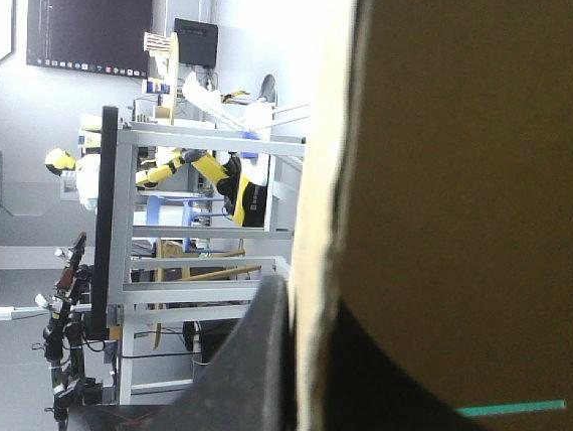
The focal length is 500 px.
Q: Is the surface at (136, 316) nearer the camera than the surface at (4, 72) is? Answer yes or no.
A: yes
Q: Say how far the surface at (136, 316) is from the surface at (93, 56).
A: 4.14 m
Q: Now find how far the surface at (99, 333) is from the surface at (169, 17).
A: 4.34 m
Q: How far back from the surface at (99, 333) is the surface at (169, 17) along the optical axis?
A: 3.49 m
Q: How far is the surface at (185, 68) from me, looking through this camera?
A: 5.31 m
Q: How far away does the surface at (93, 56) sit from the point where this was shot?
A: 5.11 m
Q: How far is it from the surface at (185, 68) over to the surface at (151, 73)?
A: 0.36 m
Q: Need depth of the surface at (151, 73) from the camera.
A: 5.29 m
